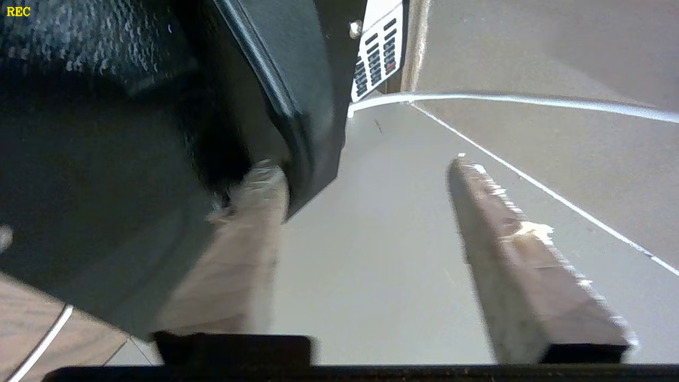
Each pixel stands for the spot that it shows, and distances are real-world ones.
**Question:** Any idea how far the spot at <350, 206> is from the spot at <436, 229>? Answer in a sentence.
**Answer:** The actual distance between the spot at <350, 206> and the spot at <436, 229> is close to 12.6 centimetres.

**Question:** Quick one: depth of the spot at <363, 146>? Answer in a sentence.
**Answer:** The range from the camera to the spot at <363, 146> is 53.0 centimetres.

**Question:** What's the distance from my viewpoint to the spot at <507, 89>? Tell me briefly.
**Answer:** The scene depth at the spot at <507, 89> is 39.0 centimetres.

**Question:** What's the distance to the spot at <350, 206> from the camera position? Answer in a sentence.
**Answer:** The z-distance from the camera to the spot at <350, 206> is 50.6 centimetres.

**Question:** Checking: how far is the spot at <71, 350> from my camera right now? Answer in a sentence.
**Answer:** The distance between the lens and the spot at <71, 350> is 39.5 centimetres.

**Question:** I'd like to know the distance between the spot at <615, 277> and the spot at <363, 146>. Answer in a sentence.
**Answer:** Taking depth into account, the spot at <615, 277> and the spot at <363, 146> are 37.6 centimetres apart.

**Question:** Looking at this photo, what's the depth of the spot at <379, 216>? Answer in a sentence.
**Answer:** The distance between the lens and the spot at <379, 216> is 49.7 centimetres.

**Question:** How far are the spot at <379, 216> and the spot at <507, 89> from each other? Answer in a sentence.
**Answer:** The spot at <379, 216> and the spot at <507, 89> are 23.2 centimetres apart.

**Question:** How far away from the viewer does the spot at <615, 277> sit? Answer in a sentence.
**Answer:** In camera coordinates, the spot at <615, 277> has a depth of 42.9 centimetres.

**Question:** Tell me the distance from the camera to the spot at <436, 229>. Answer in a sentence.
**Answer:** The distance between the lens and the spot at <436, 229> is 48.2 centimetres.

